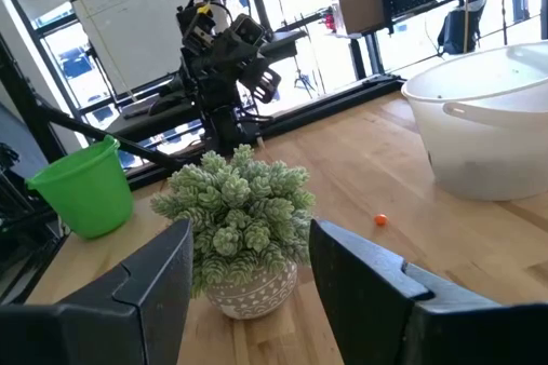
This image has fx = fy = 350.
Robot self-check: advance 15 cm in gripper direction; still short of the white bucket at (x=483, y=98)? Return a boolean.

true

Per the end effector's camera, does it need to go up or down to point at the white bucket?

up

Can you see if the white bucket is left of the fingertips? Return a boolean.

false

